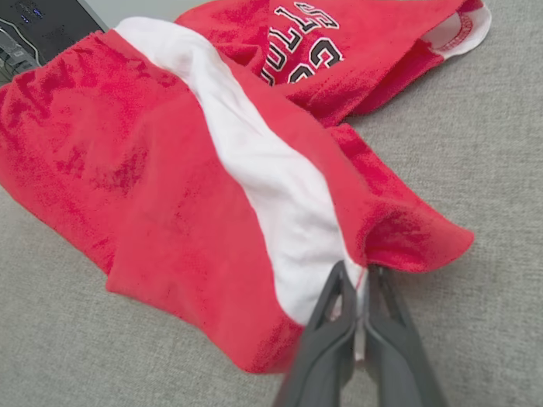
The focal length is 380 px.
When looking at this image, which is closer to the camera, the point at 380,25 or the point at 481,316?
the point at 481,316

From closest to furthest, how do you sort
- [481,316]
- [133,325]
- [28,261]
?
[481,316] → [133,325] → [28,261]

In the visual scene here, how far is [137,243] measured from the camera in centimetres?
18.7

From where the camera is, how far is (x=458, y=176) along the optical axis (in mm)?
135

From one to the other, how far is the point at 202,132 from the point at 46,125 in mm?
131

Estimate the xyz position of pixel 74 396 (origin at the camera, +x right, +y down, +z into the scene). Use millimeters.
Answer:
(-84, 84, 186)

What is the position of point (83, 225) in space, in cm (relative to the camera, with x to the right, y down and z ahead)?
(-9.4, 1.1, 22.0)

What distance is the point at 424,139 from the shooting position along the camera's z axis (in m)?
0.15

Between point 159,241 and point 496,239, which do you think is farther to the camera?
point 159,241

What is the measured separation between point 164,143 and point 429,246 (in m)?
0.13

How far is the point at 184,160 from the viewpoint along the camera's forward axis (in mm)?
175

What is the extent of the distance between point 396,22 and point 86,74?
0.19 m

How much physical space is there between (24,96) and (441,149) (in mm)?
251

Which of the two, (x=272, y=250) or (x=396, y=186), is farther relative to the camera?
(x=396, y=186)

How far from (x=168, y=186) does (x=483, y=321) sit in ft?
0.44

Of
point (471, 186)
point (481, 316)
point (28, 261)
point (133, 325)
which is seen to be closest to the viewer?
point (481, 316)

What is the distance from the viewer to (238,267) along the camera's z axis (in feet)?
0.47

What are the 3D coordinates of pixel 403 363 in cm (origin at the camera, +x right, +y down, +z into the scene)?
(2.2, 2.6, 6.0)

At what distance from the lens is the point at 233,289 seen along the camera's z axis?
14.2 cm

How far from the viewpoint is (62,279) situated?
237mm

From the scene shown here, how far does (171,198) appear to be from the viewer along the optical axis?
0.18 meters

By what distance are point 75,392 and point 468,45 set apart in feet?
0.79

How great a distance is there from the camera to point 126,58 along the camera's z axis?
0.780 feet
